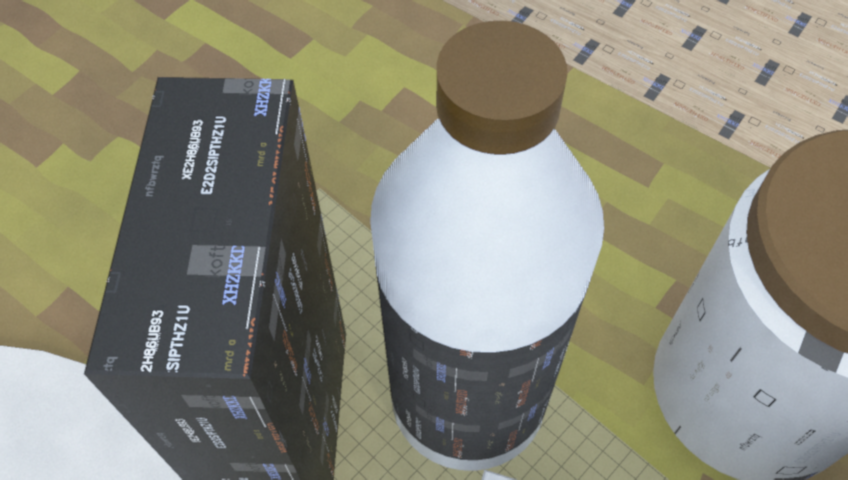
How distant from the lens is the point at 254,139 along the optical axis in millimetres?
230

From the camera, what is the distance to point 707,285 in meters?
0.302

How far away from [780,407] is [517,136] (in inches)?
6.23

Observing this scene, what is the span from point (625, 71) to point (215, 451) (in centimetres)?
149.9

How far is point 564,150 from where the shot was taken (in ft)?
0.743

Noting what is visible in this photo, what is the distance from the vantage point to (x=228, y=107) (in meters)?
0.236

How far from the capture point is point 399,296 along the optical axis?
24.6cm

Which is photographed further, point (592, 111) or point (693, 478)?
point (592, 111)

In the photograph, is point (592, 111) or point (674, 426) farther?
point (592, 111)

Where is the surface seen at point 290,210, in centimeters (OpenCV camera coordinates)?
(-3.8, -0.8, 24.2)

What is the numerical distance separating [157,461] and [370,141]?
0.191 metres

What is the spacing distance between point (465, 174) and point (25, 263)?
287 millimetres

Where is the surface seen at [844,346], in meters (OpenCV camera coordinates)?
(0.123, 0.031, 0.251)

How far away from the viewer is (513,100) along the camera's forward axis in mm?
192

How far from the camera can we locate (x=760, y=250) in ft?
0.860

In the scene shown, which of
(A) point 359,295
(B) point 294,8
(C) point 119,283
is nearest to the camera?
(C) point 119,283

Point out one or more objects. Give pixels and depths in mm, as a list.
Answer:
- box (224, 290): 207 mm

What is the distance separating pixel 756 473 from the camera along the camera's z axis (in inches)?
13.44
